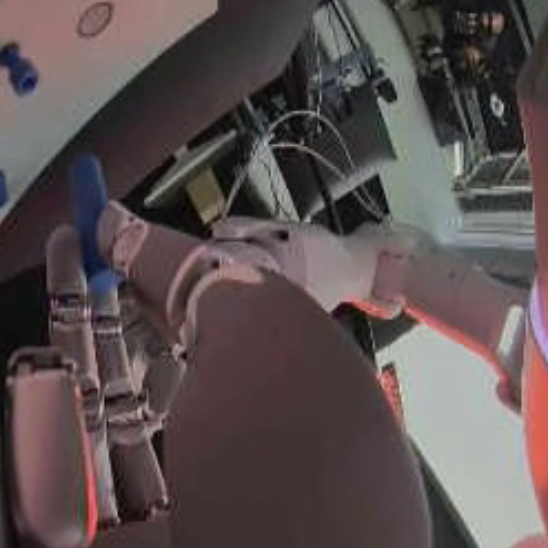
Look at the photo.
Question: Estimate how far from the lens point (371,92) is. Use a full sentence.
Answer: Point (371,92) sits 1395mm from the camera.

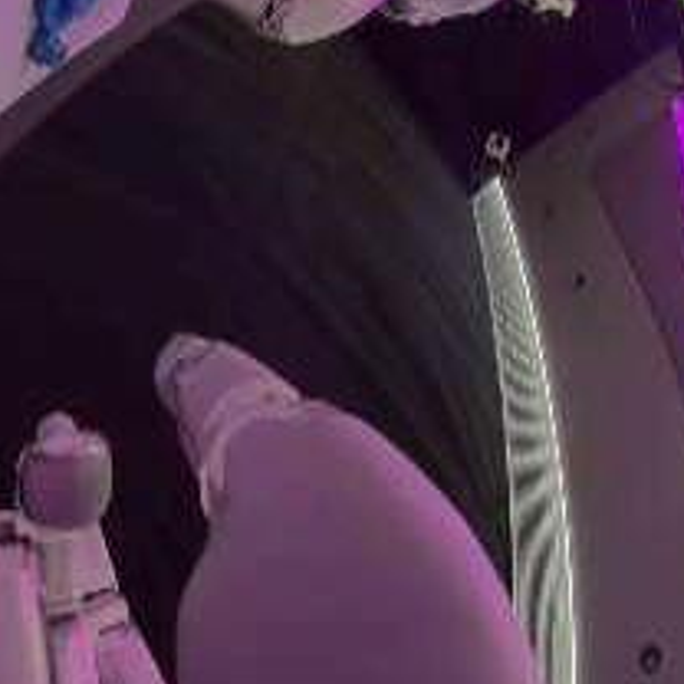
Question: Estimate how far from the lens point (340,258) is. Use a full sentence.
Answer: Point (340,258) sits 1336mm from the camera.

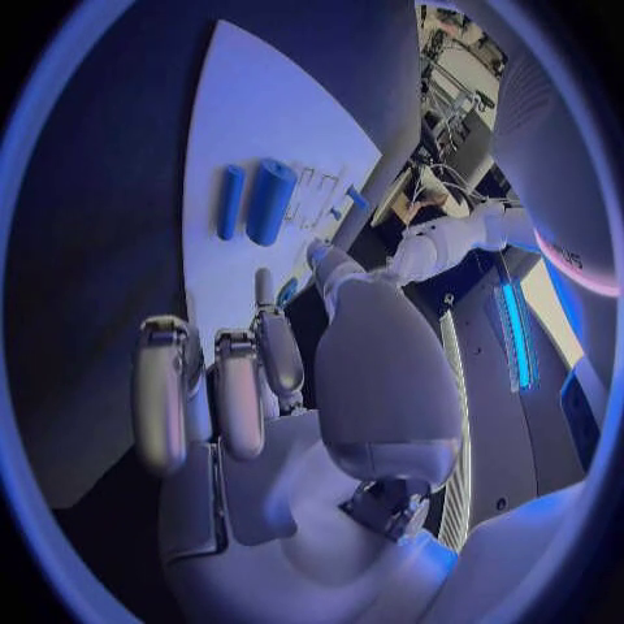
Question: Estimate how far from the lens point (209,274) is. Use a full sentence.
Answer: Point (209,274) sits 168mm from the camera.

